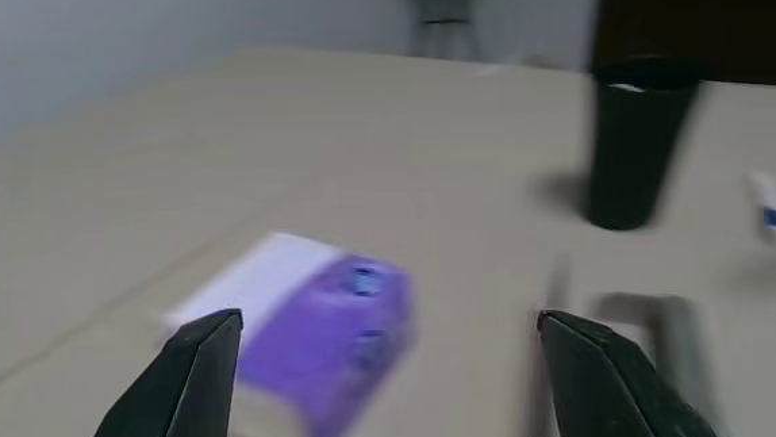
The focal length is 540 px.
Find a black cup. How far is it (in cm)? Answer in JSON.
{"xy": [645, 95], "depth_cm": 35.4}
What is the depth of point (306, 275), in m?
0.313
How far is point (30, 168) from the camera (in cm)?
70.2
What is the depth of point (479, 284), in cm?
39.3
